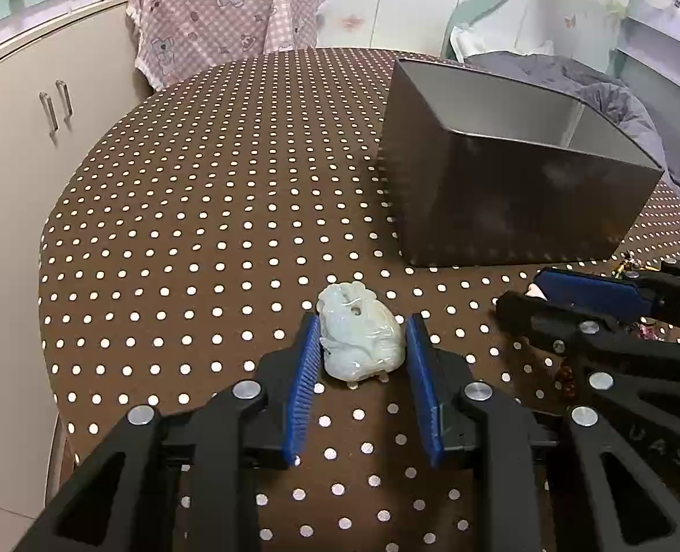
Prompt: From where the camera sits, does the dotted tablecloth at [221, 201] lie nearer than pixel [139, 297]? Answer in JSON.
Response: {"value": false}

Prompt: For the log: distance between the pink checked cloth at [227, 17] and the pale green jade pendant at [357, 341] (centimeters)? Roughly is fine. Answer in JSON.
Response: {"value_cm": 106}

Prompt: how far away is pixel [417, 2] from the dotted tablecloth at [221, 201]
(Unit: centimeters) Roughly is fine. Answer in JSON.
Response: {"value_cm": 175}

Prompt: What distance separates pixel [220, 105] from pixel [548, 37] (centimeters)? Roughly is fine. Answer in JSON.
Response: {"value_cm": 203}

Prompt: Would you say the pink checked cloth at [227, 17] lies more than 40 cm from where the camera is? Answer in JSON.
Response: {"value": true}

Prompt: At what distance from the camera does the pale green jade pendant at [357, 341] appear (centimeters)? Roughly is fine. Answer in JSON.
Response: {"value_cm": 12}

